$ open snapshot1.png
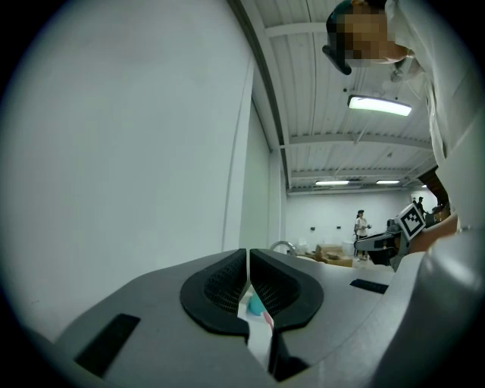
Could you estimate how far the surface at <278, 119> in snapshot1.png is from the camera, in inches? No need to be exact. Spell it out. Sixty-nine inches
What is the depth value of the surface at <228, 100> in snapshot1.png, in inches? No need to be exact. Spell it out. Twelve inches
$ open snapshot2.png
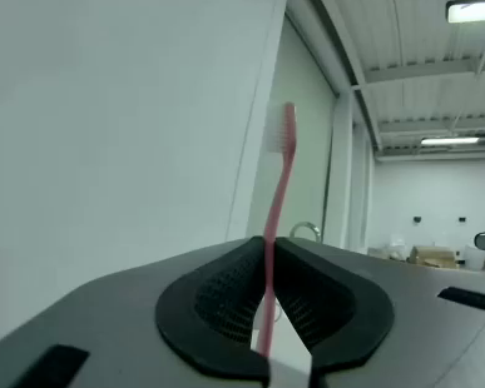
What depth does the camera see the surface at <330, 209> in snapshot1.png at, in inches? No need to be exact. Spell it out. One hundred sixty-two inches
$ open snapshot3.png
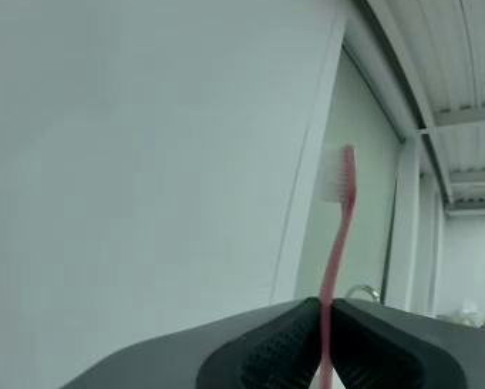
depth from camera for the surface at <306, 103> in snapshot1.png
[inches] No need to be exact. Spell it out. Fifty-five inches
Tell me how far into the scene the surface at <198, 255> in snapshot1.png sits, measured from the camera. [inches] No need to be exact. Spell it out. Seven inches
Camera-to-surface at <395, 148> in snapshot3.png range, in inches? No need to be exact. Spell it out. Seventy-one inches
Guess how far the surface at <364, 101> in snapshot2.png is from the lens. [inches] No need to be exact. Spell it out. Eighty-nine inches
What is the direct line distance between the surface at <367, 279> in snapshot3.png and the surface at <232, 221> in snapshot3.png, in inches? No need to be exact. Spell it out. Fifty-four inches
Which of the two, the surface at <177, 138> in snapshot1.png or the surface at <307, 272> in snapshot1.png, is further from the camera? The surface at <177, 138> in snapshot1.png
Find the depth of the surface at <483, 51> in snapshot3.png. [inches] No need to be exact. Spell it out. Thirty-two inches
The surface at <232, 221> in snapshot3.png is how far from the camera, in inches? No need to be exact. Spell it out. Twenty-two inches
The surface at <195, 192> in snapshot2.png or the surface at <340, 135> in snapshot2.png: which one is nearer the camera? The surface at <195, 192> in snapshot2.png
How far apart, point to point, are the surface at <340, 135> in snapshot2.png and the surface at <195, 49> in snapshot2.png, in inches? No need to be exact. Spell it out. Eighty inches
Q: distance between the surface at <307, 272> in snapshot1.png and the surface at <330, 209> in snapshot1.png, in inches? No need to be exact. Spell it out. Two hundred thirteen inches
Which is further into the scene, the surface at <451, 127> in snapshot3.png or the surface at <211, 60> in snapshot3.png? The surface at <451, 127> in snapshot3.png
